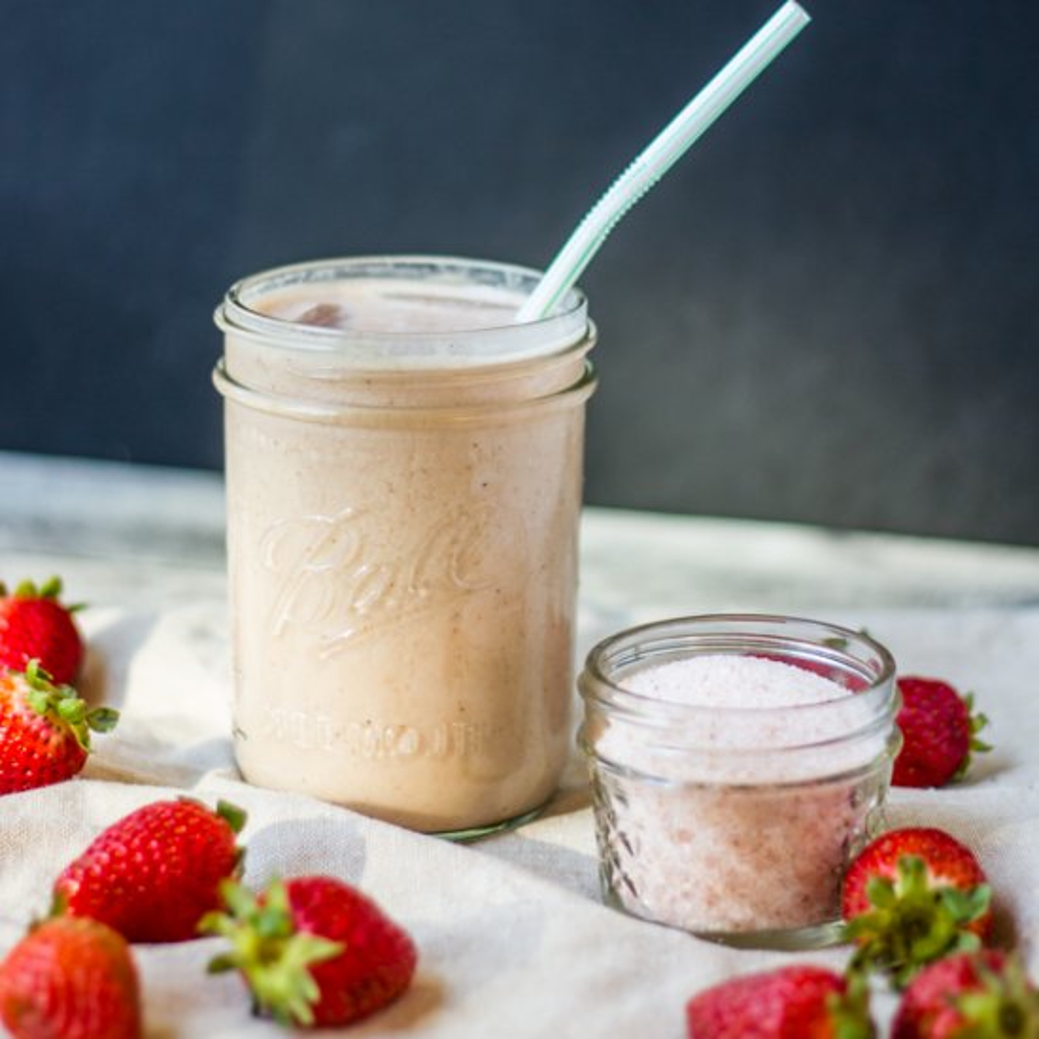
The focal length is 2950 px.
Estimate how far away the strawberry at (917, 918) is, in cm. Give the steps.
Opposite edges: (902, 828), (902, 988)
Actual size ≈ 3.1 cm
Size in pixels = 988 - 828 = 160 px
Depth = focal length · actual size / size in pixels = 2950 · 3.1 / 160 = 57.2 cm
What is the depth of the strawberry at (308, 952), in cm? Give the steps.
Opposite edges: (208, 963), (417, 963)
Actual size ≈ 3.9 cm
Size in pixels = 417 - 208 = 209 px
Depth = focal length · actual size / size in pixels = 2950 · 3.9 / 209 = 55.0 cm
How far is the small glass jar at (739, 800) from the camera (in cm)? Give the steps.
Opposite edges: (739, 615), (739, 937)
Actual size ≈ 6.6 cm
Size in pixels = 937 - 615 = 322 px
Depth = focal length · actual size / size in pixels = 2950 · 6.6 / 322 = 60.5 cm
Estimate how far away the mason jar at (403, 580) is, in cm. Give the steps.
Opposite edges: (410, 256), (410, 828)
Actual size ≈ 12.4 cm
Size in pixels = 828 - 256 = 572 px
Depth = focal length · actual size / size in pixels = 2950 · 12.4 / 572 = 64.0 cm
